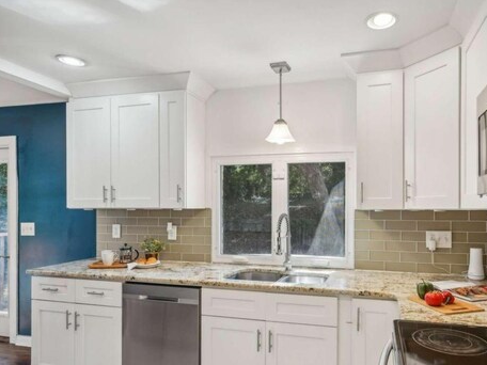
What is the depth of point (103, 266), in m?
2.646
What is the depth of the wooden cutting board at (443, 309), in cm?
156.6
